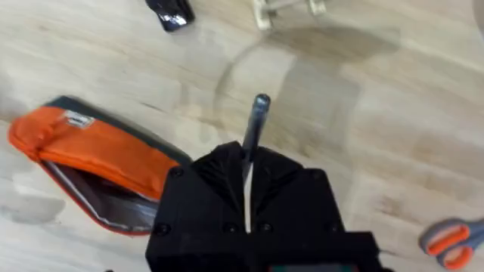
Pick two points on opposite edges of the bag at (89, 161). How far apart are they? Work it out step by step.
Physical size ≈ 12.2 cm
Edges: (70, 196), (115, 116)
Size in pixels = sqrt((115 - 70)^2 + (196 - 116)^2) = 92 px
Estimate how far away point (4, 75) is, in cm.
38.4
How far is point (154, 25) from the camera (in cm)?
36.0
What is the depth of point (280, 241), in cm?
11.5
